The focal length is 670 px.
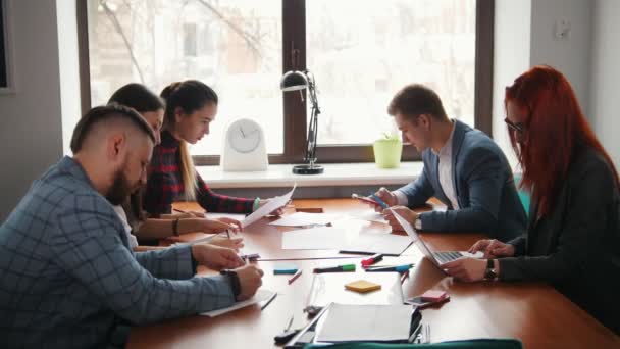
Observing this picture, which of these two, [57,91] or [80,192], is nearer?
[80,192]

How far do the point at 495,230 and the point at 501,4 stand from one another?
5.68 ft

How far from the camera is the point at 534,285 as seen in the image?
65.3 inches

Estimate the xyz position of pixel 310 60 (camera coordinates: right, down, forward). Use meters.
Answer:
(0.00, -0.62, 3.66)

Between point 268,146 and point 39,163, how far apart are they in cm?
121

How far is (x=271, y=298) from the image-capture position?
1563mm

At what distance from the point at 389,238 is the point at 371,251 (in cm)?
20

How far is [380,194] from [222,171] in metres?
0.99

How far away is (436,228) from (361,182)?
97cm

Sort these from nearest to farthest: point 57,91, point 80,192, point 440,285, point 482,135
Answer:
1. point 80,192
2. point 440,285
3. point 482,135
4. point 57,91

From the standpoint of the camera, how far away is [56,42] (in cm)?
302

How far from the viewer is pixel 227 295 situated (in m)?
1.49

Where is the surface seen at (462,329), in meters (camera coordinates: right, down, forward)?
(0.31, 0.31, 1.35)

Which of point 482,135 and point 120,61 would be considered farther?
point 120,61

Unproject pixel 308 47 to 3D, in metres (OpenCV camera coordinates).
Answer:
(-0.01, -0.69, 3.64)

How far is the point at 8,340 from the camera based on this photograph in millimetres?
1446

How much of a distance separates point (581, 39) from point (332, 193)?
1.47 meters

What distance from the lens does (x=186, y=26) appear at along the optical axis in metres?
3.57

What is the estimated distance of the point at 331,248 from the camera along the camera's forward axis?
2.08m

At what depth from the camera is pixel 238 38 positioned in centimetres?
360

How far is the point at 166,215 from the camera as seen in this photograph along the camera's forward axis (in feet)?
8.21

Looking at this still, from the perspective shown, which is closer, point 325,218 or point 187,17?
point 325,218

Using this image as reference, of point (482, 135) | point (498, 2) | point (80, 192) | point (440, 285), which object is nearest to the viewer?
point (80, 192)
